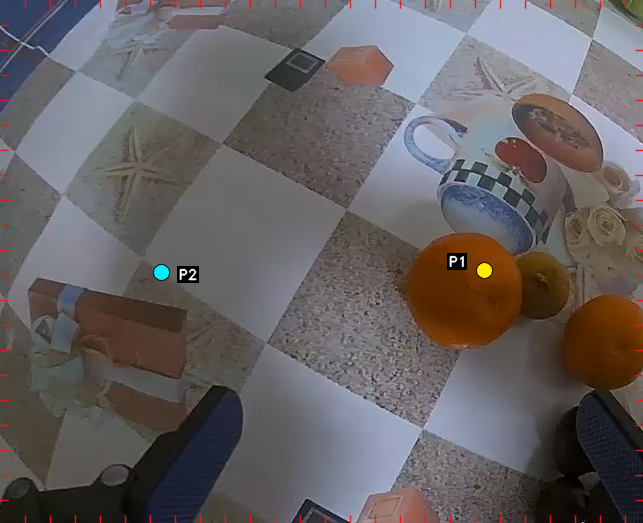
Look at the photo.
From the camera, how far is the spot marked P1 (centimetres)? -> 11.7 cm
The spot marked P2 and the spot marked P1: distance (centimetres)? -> 12.4 cm
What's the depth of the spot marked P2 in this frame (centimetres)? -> 15.8 cm
